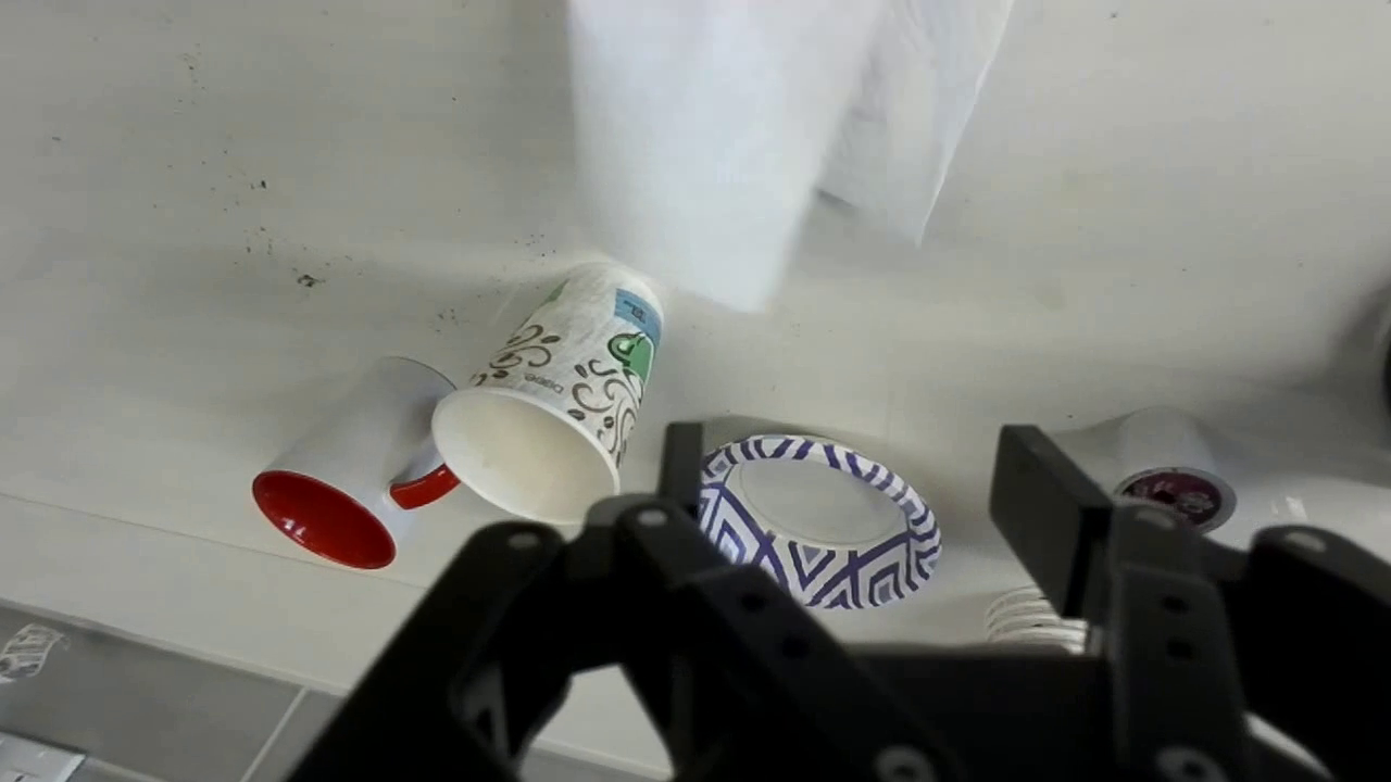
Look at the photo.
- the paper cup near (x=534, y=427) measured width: 7.3 centimeters
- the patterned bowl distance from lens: 50.3 centimeters
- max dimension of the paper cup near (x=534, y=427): 12.6 centimeters
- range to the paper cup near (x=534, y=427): 37.7 centimeters
